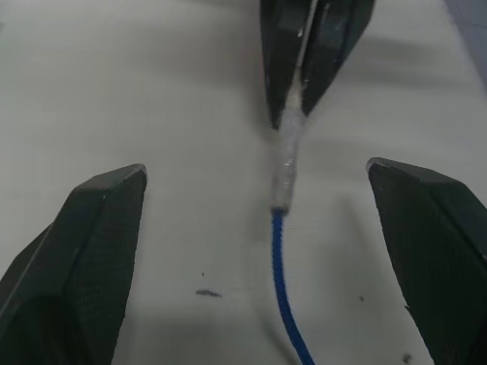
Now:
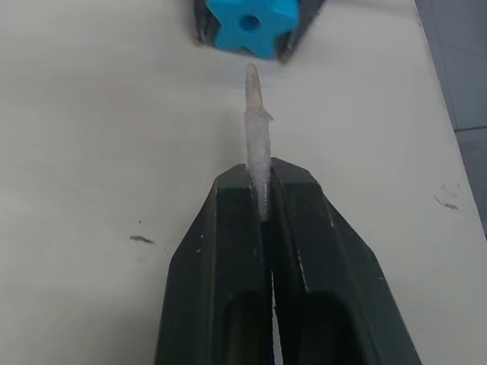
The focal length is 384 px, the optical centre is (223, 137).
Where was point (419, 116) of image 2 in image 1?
[468, 121]
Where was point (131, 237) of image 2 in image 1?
[197, 292]
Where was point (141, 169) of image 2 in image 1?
[195, 216]
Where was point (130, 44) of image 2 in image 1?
[162, 81]
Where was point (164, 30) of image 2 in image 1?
[193, 62]
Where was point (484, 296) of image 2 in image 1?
out of view
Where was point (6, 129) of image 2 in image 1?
[53, 189]
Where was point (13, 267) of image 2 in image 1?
hidden
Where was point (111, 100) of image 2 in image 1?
[152, 145]
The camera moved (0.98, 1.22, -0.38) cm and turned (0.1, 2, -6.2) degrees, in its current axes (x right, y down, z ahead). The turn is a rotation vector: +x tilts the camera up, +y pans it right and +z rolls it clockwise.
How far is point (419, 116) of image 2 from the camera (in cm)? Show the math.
Match in image 1: (468, 121)
Lens distortion: small
With the camera's turn undone = (468, 121) rotated by (-0.1, -2, 6.2) degrees = (450, 147)
Disparity in x = 450 - 419 = 31 px
Pixels from centre = 450 - 223 = 227 px
Depth = (focal length · move right - pixels from centre · move ahead) / disparity = (384 · 0.98 - 227 · (-0.38)) / 31 = (376.32 - (-86.26)) / 31 = 462.58 / 31 = 14.9 cm
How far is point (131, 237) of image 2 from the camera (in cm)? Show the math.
Match in image 1: (197, 292)
Lens distortion: small
With the camera's turn undone = (197, 292) rotated by (-0.1, -2, 6.2) degrees = (167, 289)
Disparity in y = 289 - 237 = 52 px
Pixels from centre = 289 - 137 = 152 px
Depth = (focal length · move down - pixels from centre · move ahead) / disparity = (384 · 1.22 - 152 · (-0.38)) / 52 = (468.48 - (-57.76)) / 52 = 526.24 / 52 = 10.1 cm
